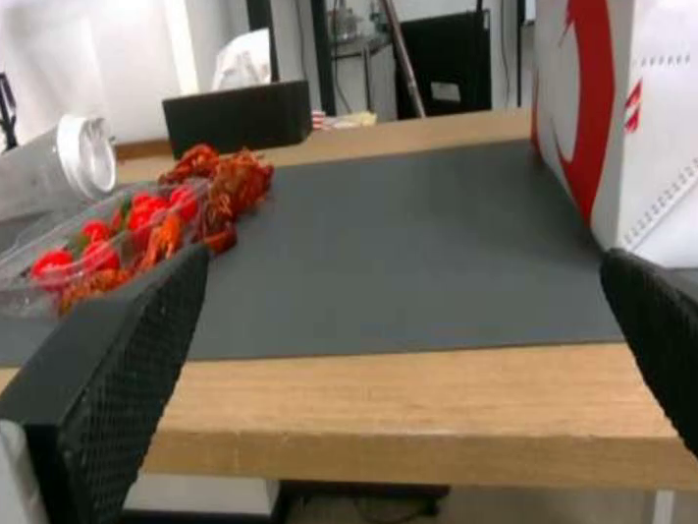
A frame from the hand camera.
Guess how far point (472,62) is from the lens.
Looks like 259.3 centimeters.
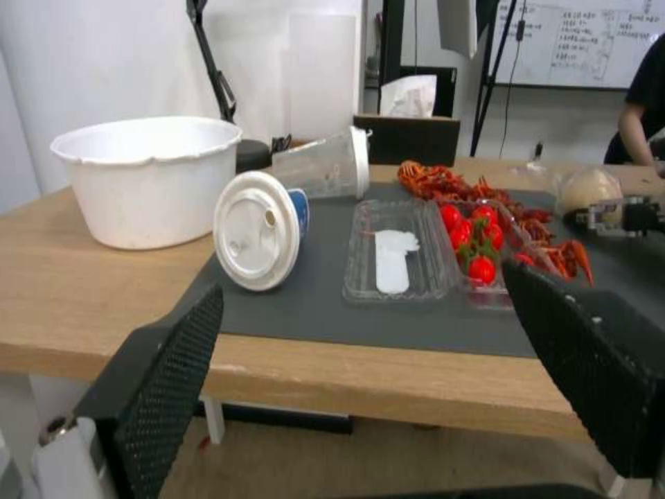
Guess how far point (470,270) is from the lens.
Looks like 35.3 centimeters.
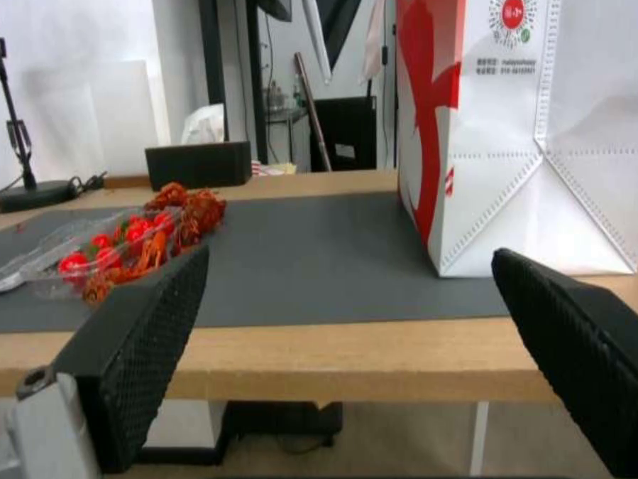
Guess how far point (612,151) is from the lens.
Looks like 31.6 centimeters.
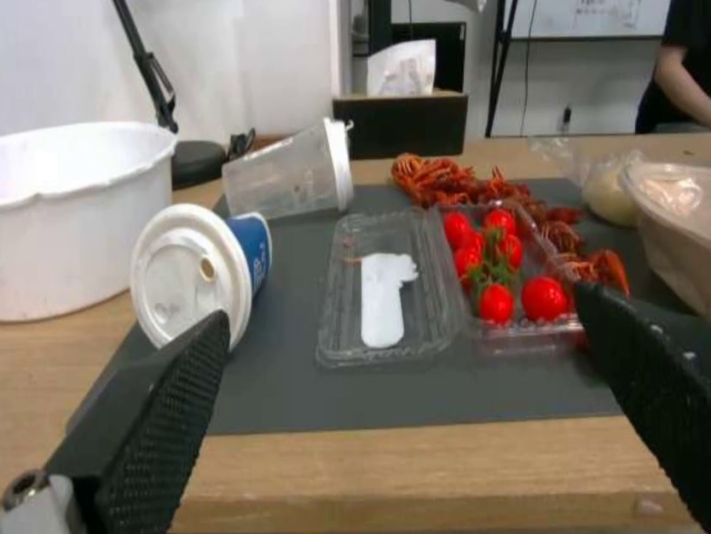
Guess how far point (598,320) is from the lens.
Looks like 10.9 centimeters.
